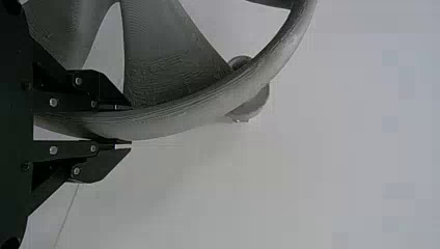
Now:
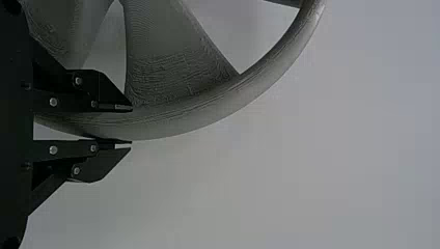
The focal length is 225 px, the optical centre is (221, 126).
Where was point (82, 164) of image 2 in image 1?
on the gripper
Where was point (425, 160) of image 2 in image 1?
out of view
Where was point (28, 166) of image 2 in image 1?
on the gripper
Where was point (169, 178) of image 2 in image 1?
[220, 237]
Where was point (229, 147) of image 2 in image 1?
[269, 222]
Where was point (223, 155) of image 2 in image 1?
[264, 227]
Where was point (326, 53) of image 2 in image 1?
[356, 163]
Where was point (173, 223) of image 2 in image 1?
out of view
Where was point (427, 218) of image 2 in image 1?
out of view
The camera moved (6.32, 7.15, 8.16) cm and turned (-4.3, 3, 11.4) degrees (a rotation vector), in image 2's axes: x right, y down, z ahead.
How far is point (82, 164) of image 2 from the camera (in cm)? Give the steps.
In image 1: it moves with the camera, so can't triangulate
Depth ≈ 10.9 cm
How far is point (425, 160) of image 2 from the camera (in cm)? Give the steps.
In image 1: out of view, so can't triangulate
Depth ≈ 22.9 cm
